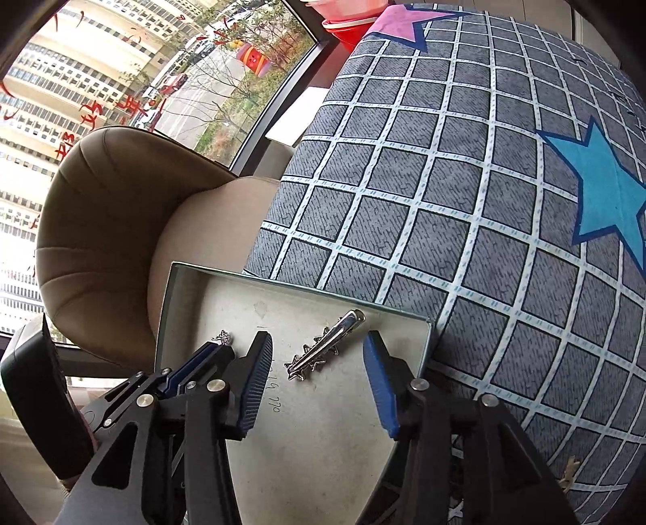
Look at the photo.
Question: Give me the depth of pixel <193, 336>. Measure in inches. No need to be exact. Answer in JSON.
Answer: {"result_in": 8}

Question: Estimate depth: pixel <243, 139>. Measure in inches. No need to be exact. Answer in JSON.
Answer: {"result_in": 34}

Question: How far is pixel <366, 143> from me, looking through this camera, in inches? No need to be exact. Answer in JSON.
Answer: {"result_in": 7}

